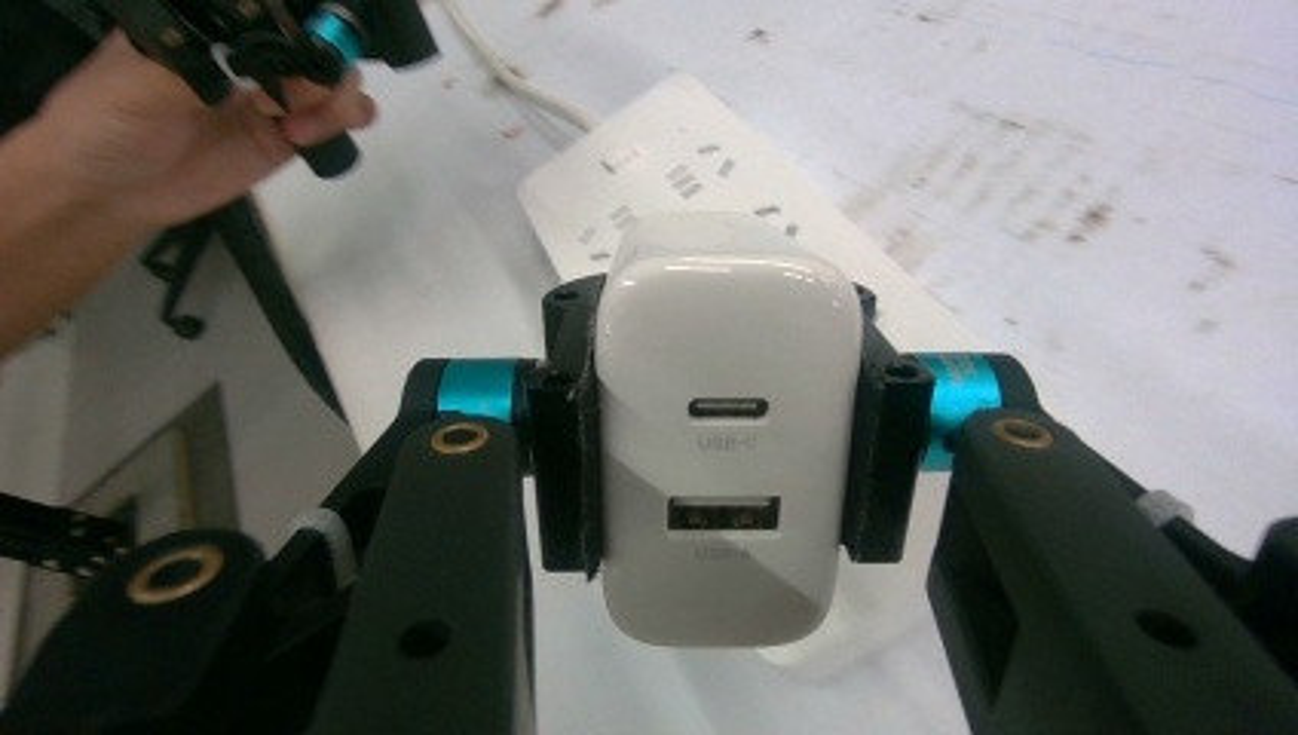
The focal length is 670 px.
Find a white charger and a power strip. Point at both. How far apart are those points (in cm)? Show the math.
White charger: at (727, 316), depth ≈ 8.2 cm
Power strip: at (675, 157), depth ≈ 24.7 cm
Offset across the image ≈ 7.1 cm
Depth offset = 24.7 − 8.2 = 16.5 cm
Total distance = √(offset across the image² + depth offset²) = √(7.1² + 16.5²) = 18.0 cm
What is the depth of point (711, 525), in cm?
9.1
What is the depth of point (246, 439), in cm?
145.5
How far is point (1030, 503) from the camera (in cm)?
6.3
